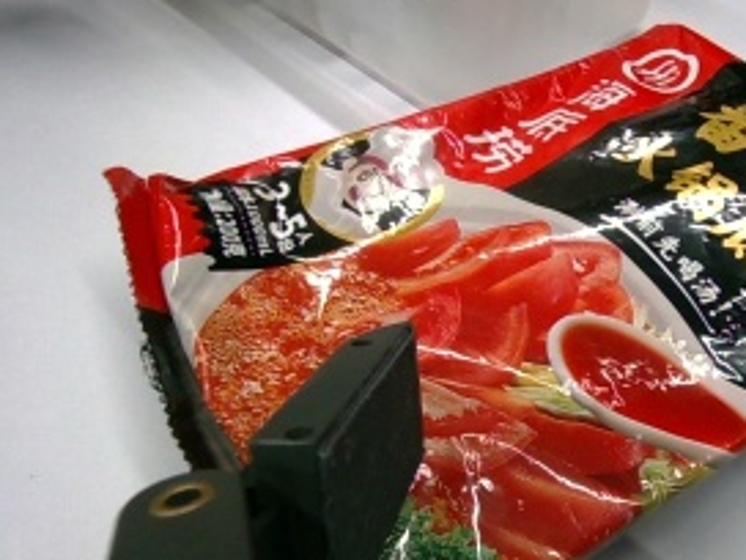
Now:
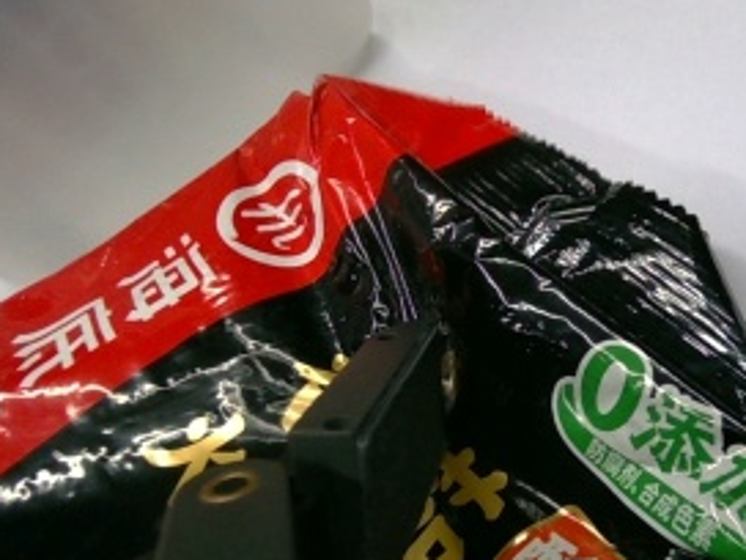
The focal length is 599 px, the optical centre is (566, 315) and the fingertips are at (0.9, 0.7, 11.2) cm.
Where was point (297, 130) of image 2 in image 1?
[670, 38]
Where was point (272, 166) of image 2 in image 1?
[651, 52]
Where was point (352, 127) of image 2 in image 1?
[700, 44]
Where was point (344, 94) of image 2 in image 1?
[692, 31]
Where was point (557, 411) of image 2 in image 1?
out of view
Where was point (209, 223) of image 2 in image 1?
[620, 72]
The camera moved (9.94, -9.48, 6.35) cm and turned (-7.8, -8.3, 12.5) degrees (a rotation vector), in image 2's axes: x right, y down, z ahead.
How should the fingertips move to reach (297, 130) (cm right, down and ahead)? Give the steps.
In image 1: (670, 38)
Lens distortion: small
Without the rotation = (670, 38) rotated by (7.8, 8.3, -12.5) degrees = (694, -107)
Parallax in x = 694 - 297 = 397 px
Pixels from centre = 694 - 566 = 128 px
Depth = (focal length * move right - pixels from centre * move ahead) / parallax = (599 * 9.94 - 128 * 6.35) / 397 = (5954.06 - 812.8) / 397 = 5141.26 / 397 = 13.0 cm
Right of the camera = (x - centre x) * depth / focal length = (297 - 566) * 13.0 / 599 = -5.8 cm
Down from the camera = (y - centre y) * depth / focal length = (130 - 315) * 13.0 / 599 = -4.0 cm
From the fingertips = (right, down, depth) - fingertips = (-5.8, -4.0, 13.0) - (0.9, 0.7, 11.2) = (-6.7, -4.7, 1.8) cm
Between the fingers? no
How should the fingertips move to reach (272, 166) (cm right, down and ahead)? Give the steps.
In image 1: (651, 52)
Lens distortion: small
Without the rotation = (651, 52) rotated by (7.8, 8.3, -12.5) degrees = (676, -84)
Parallax in x = 676 - 272 = 404 px
Pixels from centre = 676 - 566 = 110 px
Depth = (focal length * move right - pixels from centre * move ahead) / parallax = (599 * 9.94 - 110 * 6.35) / 404 = (5954.06 - 698.5) / 404 = 5255.56 / 404 = 13.0 cm
Right of the camera = (x - centre x) * depth / focal length = (272 - 566) * 13.0 / 599 = -6.4 cm
Down from the camera = (y - centre y) * depth / focal length = (166 - 315) * 13.0 / 599 = -3.2 cm
From the fingertips = (right, down, depth) - fingertips = (-6.4, -3.2, 13.0) - (0.9, 0.7, 11.2) = (-7.3, -3.9, 1.8) cm
Between the fingers? no
